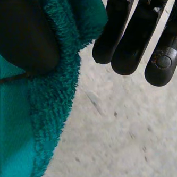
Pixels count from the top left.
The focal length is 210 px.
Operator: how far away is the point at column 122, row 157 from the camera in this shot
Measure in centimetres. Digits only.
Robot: 55.0
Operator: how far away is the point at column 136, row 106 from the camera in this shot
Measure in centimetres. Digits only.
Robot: 58.6
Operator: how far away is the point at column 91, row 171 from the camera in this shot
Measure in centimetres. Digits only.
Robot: 52.6
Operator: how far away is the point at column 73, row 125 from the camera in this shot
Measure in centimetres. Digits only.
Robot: 53.7
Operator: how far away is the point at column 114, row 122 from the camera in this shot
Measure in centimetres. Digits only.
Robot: 56.3
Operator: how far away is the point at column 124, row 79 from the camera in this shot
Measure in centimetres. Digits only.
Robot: 59.4
